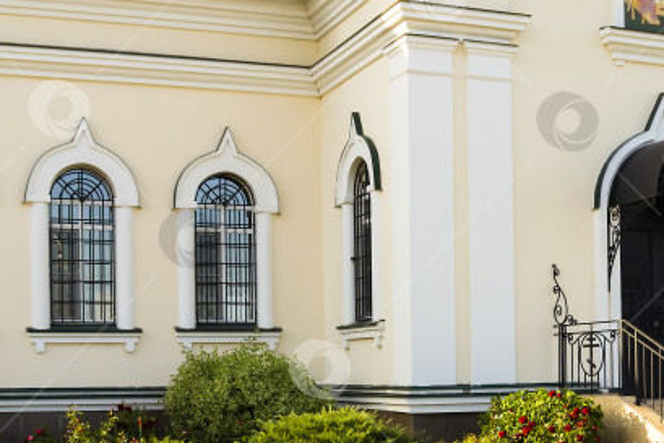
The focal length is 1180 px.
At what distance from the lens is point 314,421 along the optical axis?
42.2 ft

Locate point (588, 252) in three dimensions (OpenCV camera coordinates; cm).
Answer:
(335, 40, 1526)

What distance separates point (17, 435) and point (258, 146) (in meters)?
5.23

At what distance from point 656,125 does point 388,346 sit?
187 inches

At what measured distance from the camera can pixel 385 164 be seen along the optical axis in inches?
595

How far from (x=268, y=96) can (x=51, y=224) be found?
359 centimetres

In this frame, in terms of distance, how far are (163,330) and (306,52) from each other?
4602 mm

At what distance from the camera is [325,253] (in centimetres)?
1731

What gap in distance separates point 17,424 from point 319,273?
15.3 feet

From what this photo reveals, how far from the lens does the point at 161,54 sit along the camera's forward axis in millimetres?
16999

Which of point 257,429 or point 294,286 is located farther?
point 294,286

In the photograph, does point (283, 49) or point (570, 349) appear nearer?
point (570, 349)

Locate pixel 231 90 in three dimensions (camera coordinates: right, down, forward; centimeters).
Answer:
(-145, -190, 1731)

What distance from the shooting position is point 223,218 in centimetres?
1724

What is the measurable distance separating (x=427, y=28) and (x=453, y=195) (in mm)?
2078

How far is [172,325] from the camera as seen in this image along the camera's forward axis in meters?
16.8

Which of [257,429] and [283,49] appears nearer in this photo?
[257,429]

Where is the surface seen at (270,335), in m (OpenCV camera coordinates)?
(-0.88, 1.63, 16.94)

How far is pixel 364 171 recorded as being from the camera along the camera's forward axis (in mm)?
16189

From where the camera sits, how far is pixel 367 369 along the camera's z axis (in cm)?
1556

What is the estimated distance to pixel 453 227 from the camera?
47.6ft
